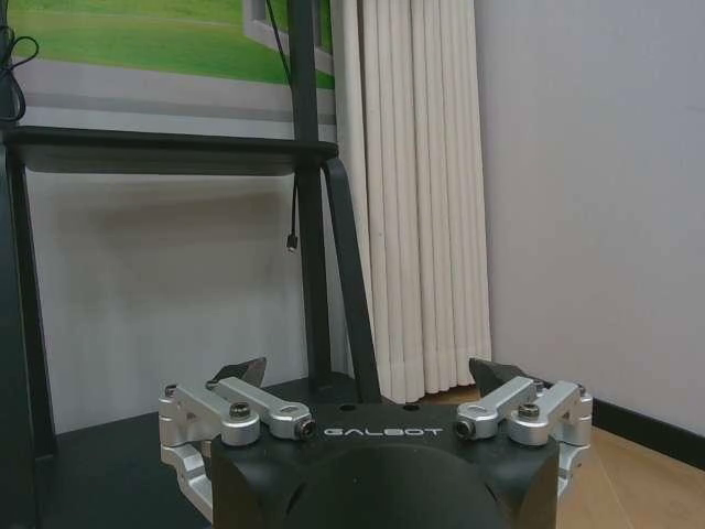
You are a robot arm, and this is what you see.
In camera coordinates, the spot at (96, 195) has a depth of 83.8 cm.
As the crow flies, the spot at (96, 195) to the spot at (583, 204) is 98.9 cm.
The spot at (249, 89) sits 95.8 cm from the camera.
The range from the camera to the spot at (44, 446) is 71.1 cm.
